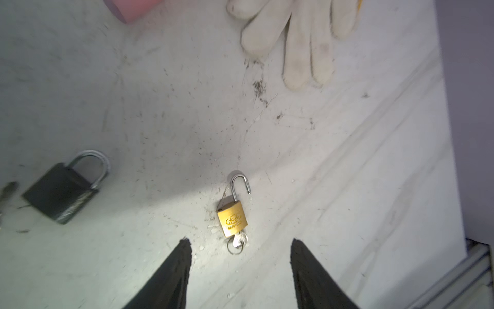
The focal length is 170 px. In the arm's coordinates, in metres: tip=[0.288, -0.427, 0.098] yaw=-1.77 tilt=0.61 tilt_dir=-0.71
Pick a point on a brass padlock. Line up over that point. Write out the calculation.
Brass padlock: pixel (232, 218)
Going straight down, the gripper lands at: (216, 215)
Error right in the image ≈ 0.014 m
Error up in the image ≈ -0.003 m
Image right, in the arm's axes = (cos(yaw), sin(yaw)) = (cos(-1.77), sin(-1.77)) = (-0.198, -0.980)
Image up, in the arm's axes = (-sin(yaw), cos(yaw)) = (0.980, -0.198)
Move = error right × image right + error up × image up = 0.014 × (-0.198, -0.980) + (-0.003) × (0.980, -0.198) = (-0.006, -0.013) m
Target = tip + move = (0.288, -0.427) + (-0.006, -0.013) = (0.282, -0.440) m
Distance to move = √((-0.006)² + (-0.013)²) = 0.014 m
Lined up before the move (within 0.02 m)? 0.014 < 0.02, so yes
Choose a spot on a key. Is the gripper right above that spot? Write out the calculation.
Key: pixel (238, 241)
Going straight down, the gripper lands at: (216, 215)
Error right in the image ≈ 0.024 m
Error up in the image ≈ -0.028 m
Image right, in the arm's axes = (cos(yaw), sin(yaw)) = (cos(-1.77), sin(-1.77)) = (-0.198, -0.980)
Image up, in the arm's axes = (-sin(yaw), cos(yaw)) = (0.980, -0.198)
Move = error right × image right + error up × image up = 0.024 × (-0.198, -0.980) + (-0.028) × (0.980, -0.198) = (-0.032, -0.018) m
Target = tip + move = (0.288, -0.427) + (-0.032, -0.018) = (0.256, -0.445) m
Distance to move = √((-0.032)² + (-0.018)²) = 0.037 m
Lined up (within 0.02 m)? 0.037 ≥ 0.02, so no
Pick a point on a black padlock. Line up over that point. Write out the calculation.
Black padlock: pixel (59, 192)
Going straight down, the gripper lands at: (216, 215)
Error right in the image ≈ -0.112 m
Error up in the image ≈ 0.026 m
Image right, in the arm's axes = (cos(yaw), sin(yaw)) = (cos(-1.77), sin(-1.77)) = (-0.198, -0.980)
Image up, in the arm's axes = (-sin(yaw), cos(yaw)) = (0.980, -0.198)
Move = error right × image right + error up × image up = -0.112 × (-0.198, -0.980) + 0.026 × (0.980, -0.198) = (0.048, 0.105) m
Target = tip + move = (0.288, -0.427) + (0.048, 0.105) = (0.336, -0.322) m
Distance to move = √(0.048² + 0.105²) = 0.115 m
Lined up before the move (within 0.02 m)? 0.115 ≥ 0.02, so no
